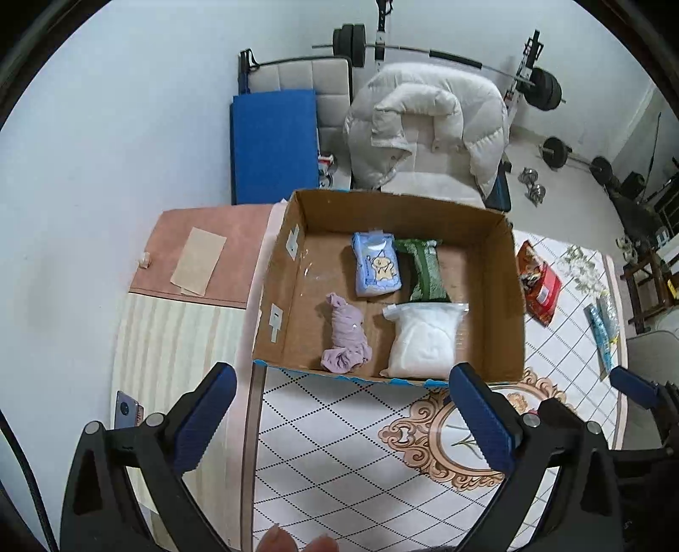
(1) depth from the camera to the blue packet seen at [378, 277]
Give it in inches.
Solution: 15.2
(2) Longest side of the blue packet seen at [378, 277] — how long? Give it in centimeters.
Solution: 9.9
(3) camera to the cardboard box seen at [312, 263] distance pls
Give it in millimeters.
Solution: 427
